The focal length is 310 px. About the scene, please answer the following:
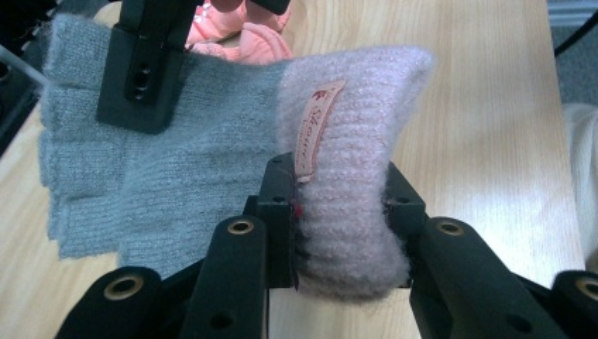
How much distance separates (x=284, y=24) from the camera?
36.0cm

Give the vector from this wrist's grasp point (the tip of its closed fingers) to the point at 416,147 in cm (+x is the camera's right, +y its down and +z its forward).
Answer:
(8.8, -2.6, 13.9)

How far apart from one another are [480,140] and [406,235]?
204 mm

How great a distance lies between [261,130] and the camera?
0.141 m

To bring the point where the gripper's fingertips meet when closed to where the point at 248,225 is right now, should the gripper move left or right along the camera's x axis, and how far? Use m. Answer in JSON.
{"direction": "left", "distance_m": 0.021}

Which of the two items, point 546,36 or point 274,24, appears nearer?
point 546,36

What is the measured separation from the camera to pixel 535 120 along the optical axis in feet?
0.780

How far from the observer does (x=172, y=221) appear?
0.124 m

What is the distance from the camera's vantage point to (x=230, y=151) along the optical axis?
0.450ft

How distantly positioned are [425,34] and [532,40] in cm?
9.0

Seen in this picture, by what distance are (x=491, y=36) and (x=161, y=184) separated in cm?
31.1

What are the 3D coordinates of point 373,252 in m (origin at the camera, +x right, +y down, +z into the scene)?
(0.019, 0.021, 0.077)

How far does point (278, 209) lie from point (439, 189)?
0.193 m

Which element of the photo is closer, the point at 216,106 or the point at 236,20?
the point at 216,106

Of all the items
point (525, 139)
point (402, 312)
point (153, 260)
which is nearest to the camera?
point (153, 260)

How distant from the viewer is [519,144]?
23.3 cm

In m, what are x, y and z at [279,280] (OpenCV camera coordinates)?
(-0.005, 0.028, 0.078)

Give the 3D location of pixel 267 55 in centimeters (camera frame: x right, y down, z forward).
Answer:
(-2.9, -10.4, 27.8)

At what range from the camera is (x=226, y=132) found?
0.140 meters

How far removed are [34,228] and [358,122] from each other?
38.8 cm

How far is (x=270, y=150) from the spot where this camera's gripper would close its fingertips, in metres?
0.038

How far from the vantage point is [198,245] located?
0.118 metres

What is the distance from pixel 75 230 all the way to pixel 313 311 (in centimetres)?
15.8

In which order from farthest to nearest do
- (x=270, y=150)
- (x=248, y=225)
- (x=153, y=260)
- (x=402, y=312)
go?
(x=402, y=312), (x=270, y=150), (x=153, y=260), (x=248, y=225)

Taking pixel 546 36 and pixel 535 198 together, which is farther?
pixel 546 36

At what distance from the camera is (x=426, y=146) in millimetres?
251

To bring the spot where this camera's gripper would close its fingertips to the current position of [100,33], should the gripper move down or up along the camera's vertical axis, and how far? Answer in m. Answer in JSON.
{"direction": "up", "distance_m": 0.064}
